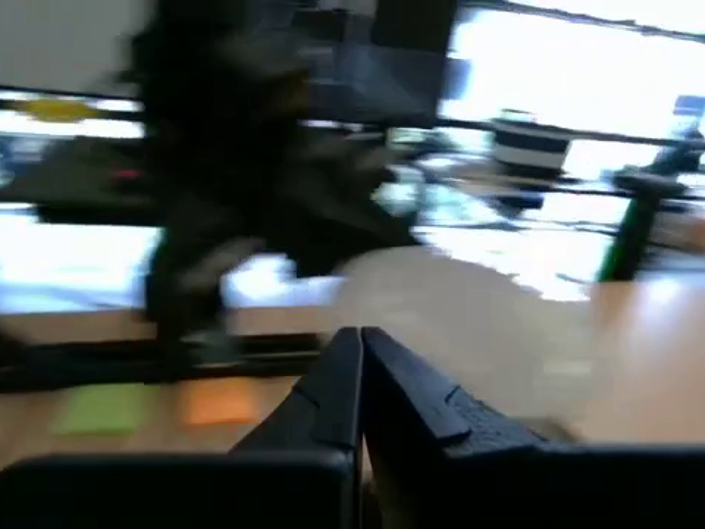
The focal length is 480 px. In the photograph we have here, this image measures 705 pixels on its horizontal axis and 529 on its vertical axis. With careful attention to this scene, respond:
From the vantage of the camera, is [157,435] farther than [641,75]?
No

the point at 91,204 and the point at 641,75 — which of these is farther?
the point at 641,75

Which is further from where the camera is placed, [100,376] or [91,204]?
[91,204]

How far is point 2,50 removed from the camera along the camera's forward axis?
2.174 metres

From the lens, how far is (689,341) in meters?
0.894

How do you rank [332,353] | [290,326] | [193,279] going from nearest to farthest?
[332,353], [193,279], [290,326]

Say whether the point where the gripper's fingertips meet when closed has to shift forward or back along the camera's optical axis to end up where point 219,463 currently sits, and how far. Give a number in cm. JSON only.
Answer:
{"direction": "back", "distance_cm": 7.6}

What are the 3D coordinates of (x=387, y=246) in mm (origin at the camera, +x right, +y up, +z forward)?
(16, 8, 223)

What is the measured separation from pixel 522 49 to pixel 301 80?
344.7cm

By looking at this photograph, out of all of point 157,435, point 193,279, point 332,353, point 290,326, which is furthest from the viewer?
point 290,326

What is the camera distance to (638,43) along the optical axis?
3.326 meters

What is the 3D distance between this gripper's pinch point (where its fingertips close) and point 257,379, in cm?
52.1

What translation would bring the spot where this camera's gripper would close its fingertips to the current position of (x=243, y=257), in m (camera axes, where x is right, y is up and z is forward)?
(-0.057, 0.022, 0.125)

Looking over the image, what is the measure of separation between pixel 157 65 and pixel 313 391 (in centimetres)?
24.0

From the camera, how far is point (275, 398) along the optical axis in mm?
572

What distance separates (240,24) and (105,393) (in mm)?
457

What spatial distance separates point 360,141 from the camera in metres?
0.283

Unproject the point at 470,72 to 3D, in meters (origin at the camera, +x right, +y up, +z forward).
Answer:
(0.775, 1.267, 3.206)

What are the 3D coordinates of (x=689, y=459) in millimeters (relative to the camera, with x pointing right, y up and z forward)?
(25, -14, 37)

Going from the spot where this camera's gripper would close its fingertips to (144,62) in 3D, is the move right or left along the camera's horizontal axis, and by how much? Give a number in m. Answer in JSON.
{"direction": "left", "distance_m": 0.116}

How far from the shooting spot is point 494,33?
10.281 ft

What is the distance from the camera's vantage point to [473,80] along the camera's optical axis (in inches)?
127.03

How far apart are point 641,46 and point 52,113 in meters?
3.683

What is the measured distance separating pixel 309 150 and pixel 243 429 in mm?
374

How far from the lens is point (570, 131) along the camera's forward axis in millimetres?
2211

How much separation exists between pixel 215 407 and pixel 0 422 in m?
0.223

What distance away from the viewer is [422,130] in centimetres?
330.6
